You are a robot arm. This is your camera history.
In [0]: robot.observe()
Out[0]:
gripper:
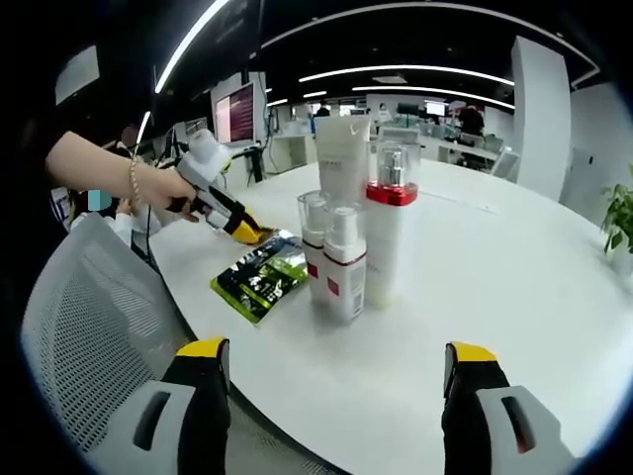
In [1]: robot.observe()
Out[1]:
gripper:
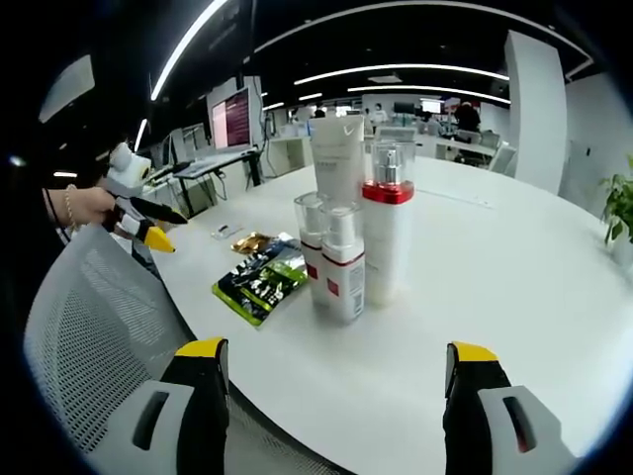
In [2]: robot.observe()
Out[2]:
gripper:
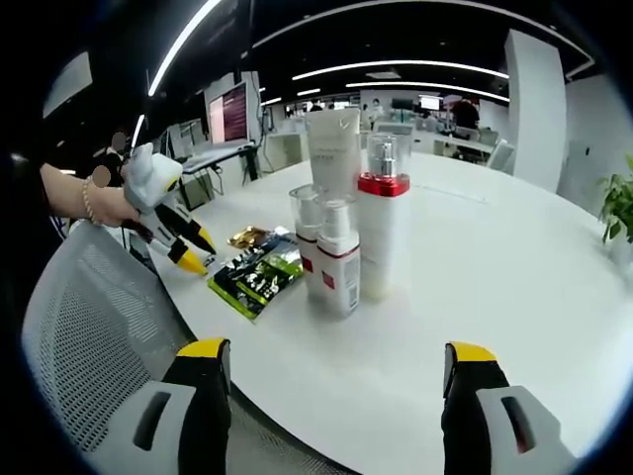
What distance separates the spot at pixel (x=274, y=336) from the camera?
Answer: 0.192 metres or so.
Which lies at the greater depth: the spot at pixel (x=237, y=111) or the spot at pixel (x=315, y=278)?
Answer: The spot at pixel (x=237, y=111), I'd say.
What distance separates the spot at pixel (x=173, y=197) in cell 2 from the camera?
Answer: The camera is 0.263 metres from the spot at pixel (x=173, y=197) in cell 2.
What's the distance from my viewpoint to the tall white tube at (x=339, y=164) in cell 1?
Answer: 0.171 metres or so.
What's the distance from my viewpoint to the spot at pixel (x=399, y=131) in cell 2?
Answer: The depth is 1.649 metres.
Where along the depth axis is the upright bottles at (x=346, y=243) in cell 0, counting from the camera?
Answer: Depth: 0.152 metres.
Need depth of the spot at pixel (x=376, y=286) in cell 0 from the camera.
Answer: The spot at pixel (x=376, y=286) in cell 0 sits about 0.204 metres away.
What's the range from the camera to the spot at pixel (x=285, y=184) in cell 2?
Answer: Its depth is about 0.608 metres.
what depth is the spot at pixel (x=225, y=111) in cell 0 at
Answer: 0.676 metres or so.
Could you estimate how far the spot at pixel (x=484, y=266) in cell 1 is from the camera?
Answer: Estimated at 0.250 metres.
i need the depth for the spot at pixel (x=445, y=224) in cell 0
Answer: 0.370 metres, roughly.
